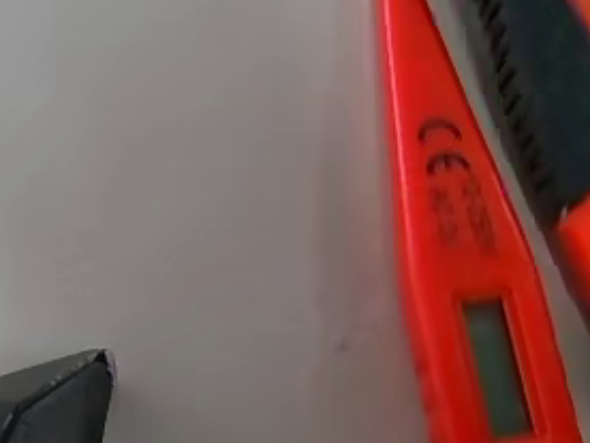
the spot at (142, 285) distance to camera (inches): 4.2
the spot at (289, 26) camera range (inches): 4.7
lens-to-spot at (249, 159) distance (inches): 4.4
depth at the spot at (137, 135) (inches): 4.4
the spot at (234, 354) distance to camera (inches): 4.1
